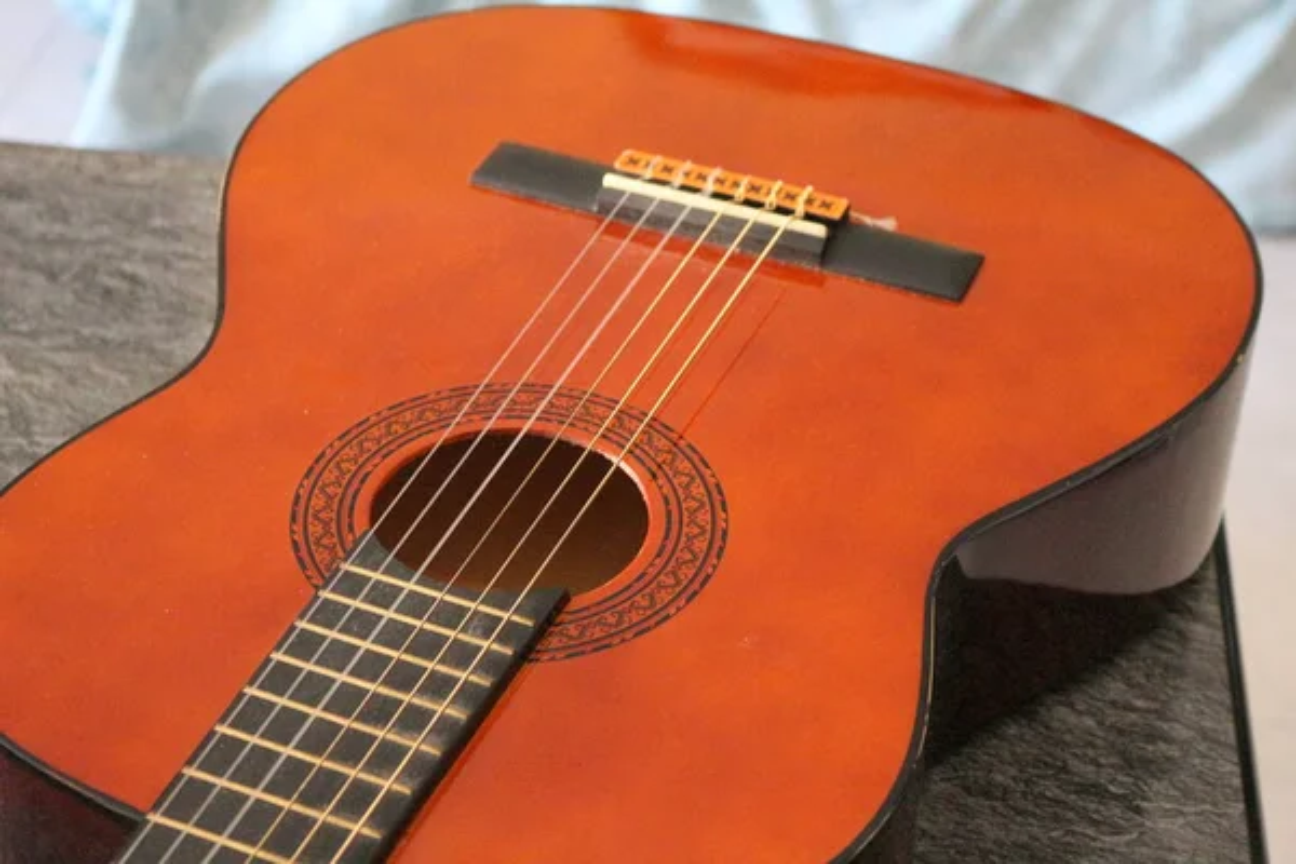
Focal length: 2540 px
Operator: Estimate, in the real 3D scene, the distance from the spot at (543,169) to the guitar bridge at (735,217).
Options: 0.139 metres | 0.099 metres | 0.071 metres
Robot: 0.071 metres
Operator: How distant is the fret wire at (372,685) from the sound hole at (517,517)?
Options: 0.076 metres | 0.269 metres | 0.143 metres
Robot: 0.143 metres
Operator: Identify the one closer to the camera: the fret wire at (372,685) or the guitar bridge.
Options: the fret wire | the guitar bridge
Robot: the fret wire
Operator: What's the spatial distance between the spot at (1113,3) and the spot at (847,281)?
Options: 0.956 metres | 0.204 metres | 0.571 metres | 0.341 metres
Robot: 0.341 metres
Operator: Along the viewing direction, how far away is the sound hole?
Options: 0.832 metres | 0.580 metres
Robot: 0.832 metres
